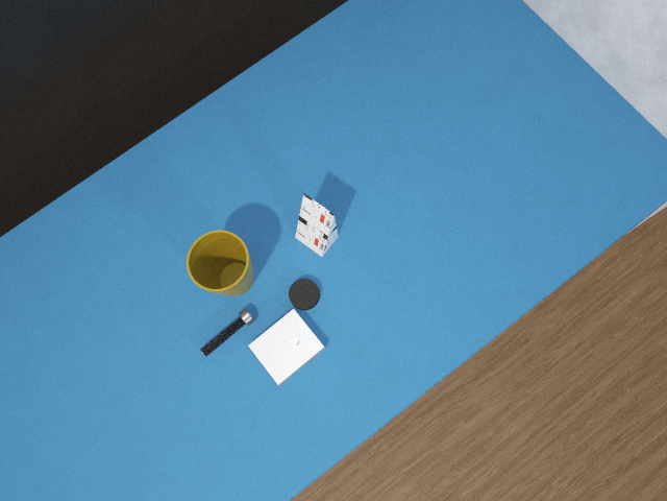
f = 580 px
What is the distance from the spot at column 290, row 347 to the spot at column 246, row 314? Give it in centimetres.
8.1 centimeters
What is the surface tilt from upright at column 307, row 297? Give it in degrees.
90°
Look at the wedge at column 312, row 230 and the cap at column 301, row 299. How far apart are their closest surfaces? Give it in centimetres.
4.2 centimeters
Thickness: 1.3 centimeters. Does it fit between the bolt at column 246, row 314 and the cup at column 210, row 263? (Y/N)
Y
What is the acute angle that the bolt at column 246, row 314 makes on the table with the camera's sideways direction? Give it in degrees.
40°
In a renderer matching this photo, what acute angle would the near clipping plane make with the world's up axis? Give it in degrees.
74°
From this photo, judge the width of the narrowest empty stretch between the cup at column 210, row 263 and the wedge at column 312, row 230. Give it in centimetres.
8.3 centimeters
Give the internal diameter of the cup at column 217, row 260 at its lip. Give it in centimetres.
8.0 centimeters
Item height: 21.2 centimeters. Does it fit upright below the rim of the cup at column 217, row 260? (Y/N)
N
